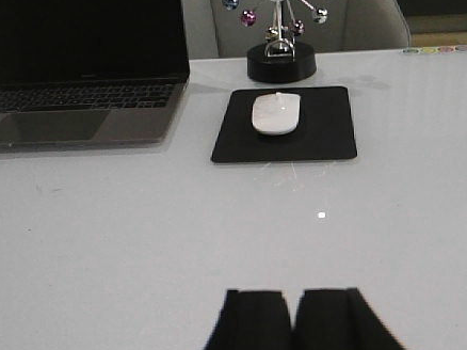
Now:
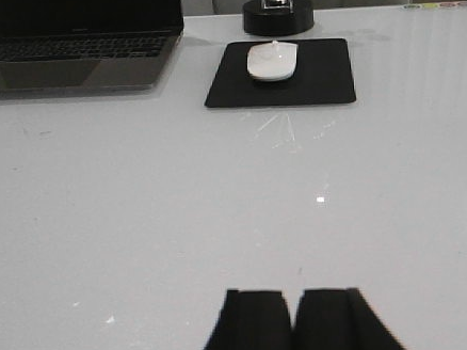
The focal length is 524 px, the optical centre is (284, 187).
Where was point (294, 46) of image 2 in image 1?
[297, 97]
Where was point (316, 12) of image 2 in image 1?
[317, 56]
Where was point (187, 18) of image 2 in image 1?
[193, 62]
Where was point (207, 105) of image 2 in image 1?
[213, 160]
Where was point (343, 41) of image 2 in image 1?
[344, 89]
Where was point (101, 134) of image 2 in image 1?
[112, 192]
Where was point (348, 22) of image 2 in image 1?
[348, 68]
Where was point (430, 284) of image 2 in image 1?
out of view
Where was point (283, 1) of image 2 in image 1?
[285, 49]
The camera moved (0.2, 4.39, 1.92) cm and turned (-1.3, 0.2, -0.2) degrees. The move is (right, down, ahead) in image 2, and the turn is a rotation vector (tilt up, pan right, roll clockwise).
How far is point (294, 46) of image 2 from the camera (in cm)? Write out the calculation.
Same point in image 1: (297, 97)
Lens distortion: small
Corrected for the turn = (297, 97) rotated by (1.3, -0.2, 0.2) degrees = (296, 85)
Shift in y = 85 − 46 = 39 px
Pixels from centre = 85 − 187 = -102 px
Depth = (focal length × move down − pixels from centre × move ahead) ÷ shift = (524 × 4.39 − (-102) × 1.92) ÷ 39 = (2300.36 − (-195.84)) ÷ 39 = 2496.2 ÷ 39 = 64.0 cm
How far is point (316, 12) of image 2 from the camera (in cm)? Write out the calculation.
Same point in image 1: (317, 56)
Lens distortion: small
Corrected for the turn = (317, 56) rotated by (1.3, -0.2, 0.2) degrees = (316, 43)
Shift in y = 43 − 12 = 31 px
Pixels from centre = 43 − 187 = -144 px
Depth = (focal length × move down − pixels from centre × move ahead) ÷ shift = (524 × 4.39 − (-144) × 1.92) ÷ 31 = (2300.36 − (-276.48)) ÷ 31 = 2576.84 ÷ 31 = 83.1 cm
